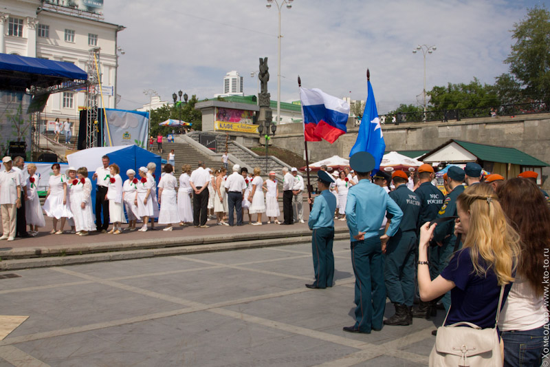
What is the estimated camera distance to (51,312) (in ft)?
19.5

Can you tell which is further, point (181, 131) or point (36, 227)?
point (181, 131)

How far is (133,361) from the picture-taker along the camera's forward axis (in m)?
4.41

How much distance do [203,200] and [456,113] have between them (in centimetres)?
2394

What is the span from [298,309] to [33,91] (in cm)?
2491

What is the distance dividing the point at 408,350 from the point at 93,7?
65520mm

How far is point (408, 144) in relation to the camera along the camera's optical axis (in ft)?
114

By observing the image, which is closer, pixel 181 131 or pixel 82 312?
pixel 82 312

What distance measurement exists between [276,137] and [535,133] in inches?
838

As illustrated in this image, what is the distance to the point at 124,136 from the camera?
25.1m

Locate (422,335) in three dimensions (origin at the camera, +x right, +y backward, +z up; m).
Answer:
(1.66, -5.42, -1.72)

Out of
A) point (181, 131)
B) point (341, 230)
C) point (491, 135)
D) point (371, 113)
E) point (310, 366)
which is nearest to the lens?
point (310, 366)

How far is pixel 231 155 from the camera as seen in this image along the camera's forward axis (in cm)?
3547

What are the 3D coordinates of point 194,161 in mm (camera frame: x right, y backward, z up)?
(-5766, -34281, 1570)

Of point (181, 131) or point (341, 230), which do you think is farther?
point (181, 131)

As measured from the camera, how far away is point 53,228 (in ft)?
40.6

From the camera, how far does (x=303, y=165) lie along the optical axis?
3819 cm

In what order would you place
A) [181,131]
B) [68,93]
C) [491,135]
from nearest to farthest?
[491,135]
[181,131]
[68,93]

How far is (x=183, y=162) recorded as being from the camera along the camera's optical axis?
33625 millimetres

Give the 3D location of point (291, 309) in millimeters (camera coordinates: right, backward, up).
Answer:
(221, -6301, -1650)

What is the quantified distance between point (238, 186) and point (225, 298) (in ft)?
27.3

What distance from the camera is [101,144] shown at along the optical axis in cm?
2509

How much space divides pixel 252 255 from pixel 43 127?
38757 mm
